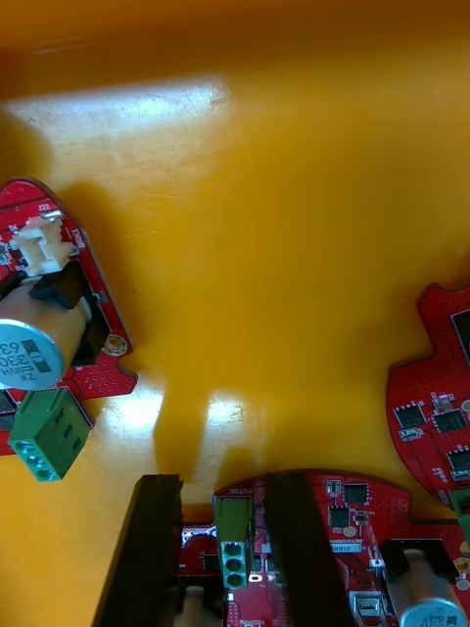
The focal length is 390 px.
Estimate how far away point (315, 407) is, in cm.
9.5
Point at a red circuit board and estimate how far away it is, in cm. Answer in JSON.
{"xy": [357, 555], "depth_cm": 10.8}
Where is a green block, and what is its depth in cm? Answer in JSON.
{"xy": [48, 434], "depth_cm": 8.3}
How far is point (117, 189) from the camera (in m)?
0.076
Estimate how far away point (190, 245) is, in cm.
8.0
